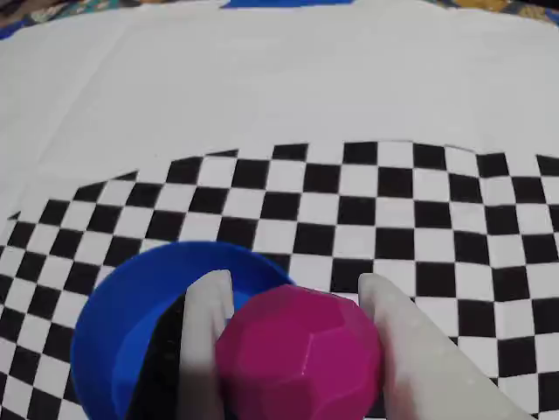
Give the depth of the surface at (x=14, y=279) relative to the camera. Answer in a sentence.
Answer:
The estimated depth of the surface at (x=14, y=279) from the camera is 9.0 inches.
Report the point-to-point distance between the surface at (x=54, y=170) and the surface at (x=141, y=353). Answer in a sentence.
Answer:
From the surface at (x=54, y=170) to the surface at (x=141, y=353) it is 6.2 inches.
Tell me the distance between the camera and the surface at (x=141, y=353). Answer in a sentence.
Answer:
Measured from the camera, the surface at (x=141, y=353) is 7.9 inches away.
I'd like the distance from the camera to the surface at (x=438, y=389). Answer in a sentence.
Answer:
The camera is separated from the surface at (x=438, y=389) by 2.8 inches.
